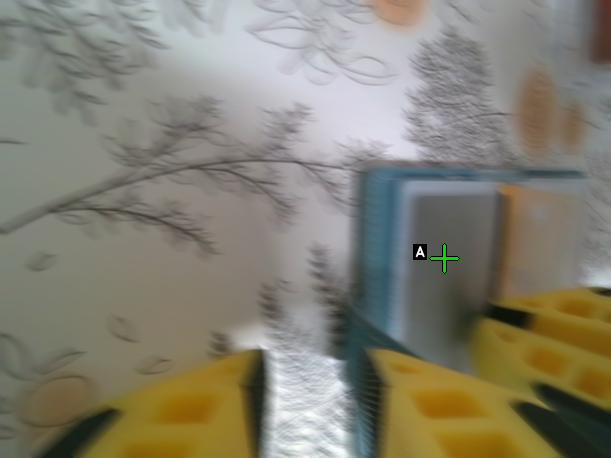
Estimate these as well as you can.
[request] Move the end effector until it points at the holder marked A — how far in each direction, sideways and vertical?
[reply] right by 4.8 cm, up by 0.2 cm
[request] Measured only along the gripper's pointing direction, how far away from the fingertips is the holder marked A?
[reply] 5.0 cm
